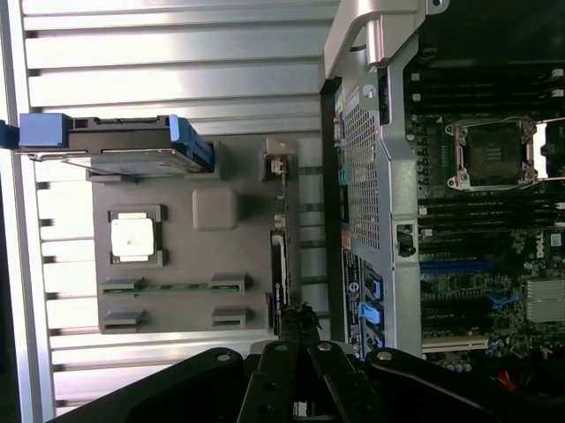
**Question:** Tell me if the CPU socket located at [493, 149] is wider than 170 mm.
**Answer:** No.

